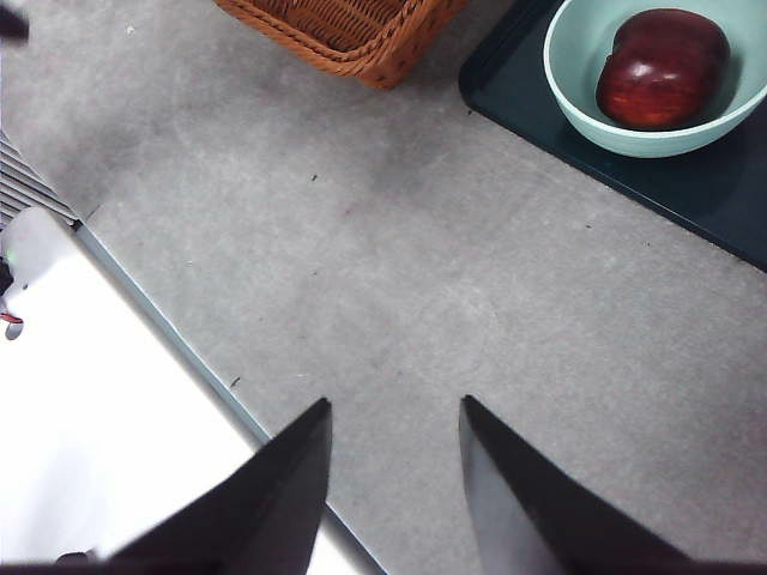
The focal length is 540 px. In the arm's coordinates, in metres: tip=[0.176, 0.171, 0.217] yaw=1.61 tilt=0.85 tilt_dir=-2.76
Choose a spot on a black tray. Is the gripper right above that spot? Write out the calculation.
Black tray: at (710, 188)
Going straight down, the gripper lands at: (522, 478)
Gap right in the picture ≈ 0.118 m
Gap up in the picture ≈ 0.151 m
Picture right, in the arm's axes = (cos(yaw), sin(yaw)) = (cos(1.61), sin(1.61)) = (-0.039, 0.999)
Picture up, in the arm's axes = (-sin(yaw), cos(yaw)) = (-0.999, -0.039)
Move = gap right · picture right + gap up · picture up = 0.118 · (-0.039, 0.999) + 0.151 · (-0.999, -0.039) = (-0.155, 0.112) m
Target = tip + move = (0.176, 0.171) + (-0.155, 0.112) = (0.021, 0.283) m
Length of the move = √((-0.155)² + 0.112²) = 0.191 m
Lined up (within 0.02 m)? 0.191 ≥ 0.02, so no
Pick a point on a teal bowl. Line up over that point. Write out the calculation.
Teal bowl: at (584, 26)
Going straight down, the gripper lands at: (522, 478)
Gap right in the picture ≈ 0.066 m
Gap up in the picture ≈ 0.252 m
Picture right, in the arm's axes = (cos(yaw), sin(yaw)) = (cos(1.61), sin(1.61)) = (-0.039, 0.999)
Picture up, in the arm's axes = (-sin(yaw), cos(yaw)) = (-0.999, -0.039)
Move = gap right · picture right + gap up · picture up = 0.066 · (-0.039, 0.999) + 0.252 · (-0.999, -0.039) = (-0.254, 0.056) m
Target = tip + move = (0.176, 0.171) + (-0.254, 0.056) = (-0.078, 0.227) m
Length of the move = √((-0.254)² + 0.056²) = 0.260 m
Lined up to begin with (within 0.02 m)? 0.260 ≥ 0.02, so no
